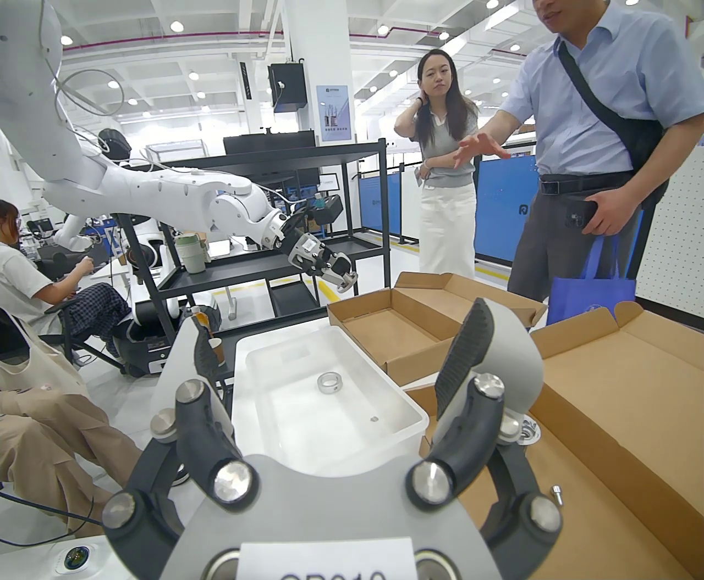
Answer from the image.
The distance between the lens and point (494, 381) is 7.4 centimetres.
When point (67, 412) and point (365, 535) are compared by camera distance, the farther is point (67, 412).
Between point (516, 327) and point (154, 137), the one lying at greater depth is point (154, 137).
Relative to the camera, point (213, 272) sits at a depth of 96.1 centimetres.
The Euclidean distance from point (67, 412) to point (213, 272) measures 56.7 centimetres.
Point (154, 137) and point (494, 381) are 640.2 centimetres apart.
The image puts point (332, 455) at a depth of 38.5 centimetres.
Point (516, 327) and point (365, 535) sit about 7.1 centimetres from each other.
